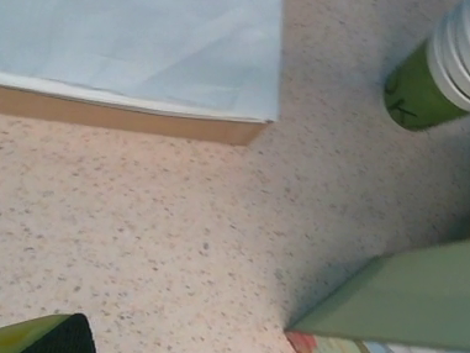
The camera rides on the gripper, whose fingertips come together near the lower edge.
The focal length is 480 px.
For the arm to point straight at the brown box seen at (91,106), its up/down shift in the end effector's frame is 3.9 centimeters down.
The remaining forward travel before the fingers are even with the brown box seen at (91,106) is 23.5 centimeters.
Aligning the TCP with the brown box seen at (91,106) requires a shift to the left.
